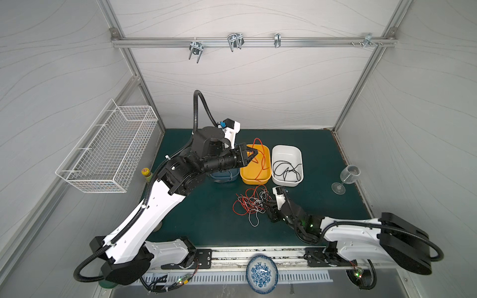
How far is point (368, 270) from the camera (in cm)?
73.1
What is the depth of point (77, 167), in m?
0.578
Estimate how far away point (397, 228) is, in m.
0.461
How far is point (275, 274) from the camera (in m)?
0.684
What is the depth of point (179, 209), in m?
0.425
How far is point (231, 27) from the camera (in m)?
0.795
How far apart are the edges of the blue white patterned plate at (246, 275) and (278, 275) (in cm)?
12.2
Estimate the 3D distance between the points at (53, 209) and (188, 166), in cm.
43.6
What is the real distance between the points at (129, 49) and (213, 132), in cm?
75.0
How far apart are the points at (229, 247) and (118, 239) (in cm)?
51.7
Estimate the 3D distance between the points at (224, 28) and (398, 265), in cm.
101.0
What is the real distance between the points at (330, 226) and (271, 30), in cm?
81.7
